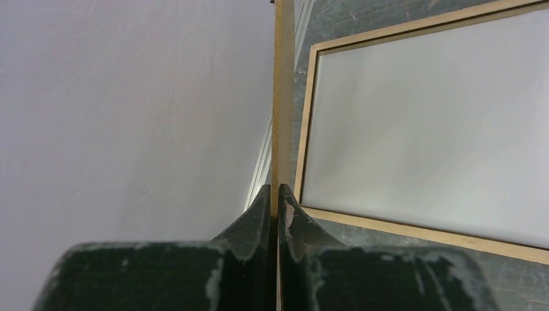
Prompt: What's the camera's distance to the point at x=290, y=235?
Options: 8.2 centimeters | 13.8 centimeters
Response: 8.2 centimeters

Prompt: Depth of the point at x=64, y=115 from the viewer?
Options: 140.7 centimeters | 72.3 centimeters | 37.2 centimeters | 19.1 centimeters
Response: 37.2 centimeters

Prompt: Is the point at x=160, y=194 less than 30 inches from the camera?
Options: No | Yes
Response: Yes

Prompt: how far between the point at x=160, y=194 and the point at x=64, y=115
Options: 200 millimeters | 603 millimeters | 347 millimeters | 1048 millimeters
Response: 200 millimeters

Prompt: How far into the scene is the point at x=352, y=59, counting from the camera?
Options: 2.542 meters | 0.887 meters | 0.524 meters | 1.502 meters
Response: 0.524 meters

